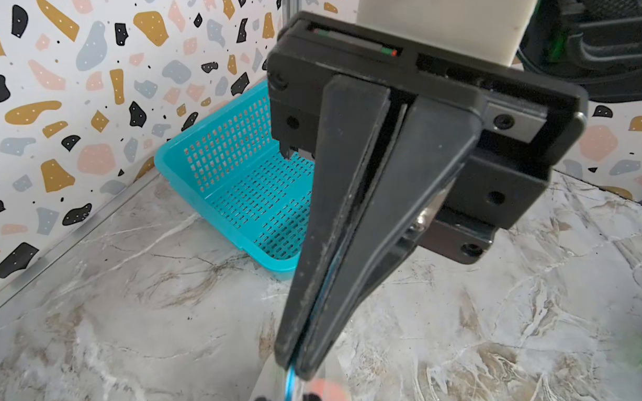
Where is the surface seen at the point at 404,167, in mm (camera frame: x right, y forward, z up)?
(22, 103, 8)

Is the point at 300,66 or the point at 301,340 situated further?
the point at 300,66

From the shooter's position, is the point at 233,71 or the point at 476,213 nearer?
the point at 476,213

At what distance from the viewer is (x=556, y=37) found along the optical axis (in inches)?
6.35

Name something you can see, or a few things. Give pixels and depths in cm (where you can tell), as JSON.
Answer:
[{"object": "teal mesh basket", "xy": [237, 171]}, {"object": "light-blue zipper", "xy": [290, 385], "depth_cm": 9.2}]

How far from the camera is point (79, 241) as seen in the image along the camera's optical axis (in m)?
0.496

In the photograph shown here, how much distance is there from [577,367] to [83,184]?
2.324 ft

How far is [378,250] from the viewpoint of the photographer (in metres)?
0.097

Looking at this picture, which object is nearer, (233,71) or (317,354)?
(317,354)

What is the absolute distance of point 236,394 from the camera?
388mm

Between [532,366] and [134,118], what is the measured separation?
2.116 ft

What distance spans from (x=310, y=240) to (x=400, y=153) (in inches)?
1.36

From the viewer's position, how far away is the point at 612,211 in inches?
23.70

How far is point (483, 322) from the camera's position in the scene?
469mm

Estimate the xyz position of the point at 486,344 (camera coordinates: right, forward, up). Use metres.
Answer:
(0.200, 0.452, -0.167)

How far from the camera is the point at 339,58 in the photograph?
0.118 m

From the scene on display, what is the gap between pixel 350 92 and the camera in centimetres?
11.2

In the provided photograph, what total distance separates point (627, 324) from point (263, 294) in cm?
46.3
